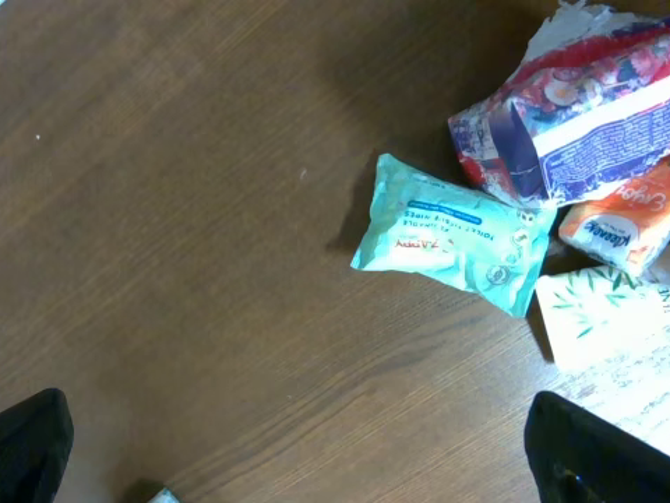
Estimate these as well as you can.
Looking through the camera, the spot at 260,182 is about 0.345 m away.
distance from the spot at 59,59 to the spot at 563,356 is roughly 0.445 m
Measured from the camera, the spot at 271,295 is 0.350 m away.
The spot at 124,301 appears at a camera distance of 0.353 m.
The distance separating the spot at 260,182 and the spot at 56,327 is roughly 0.209 m.
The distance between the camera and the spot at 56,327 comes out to 0.355 m.
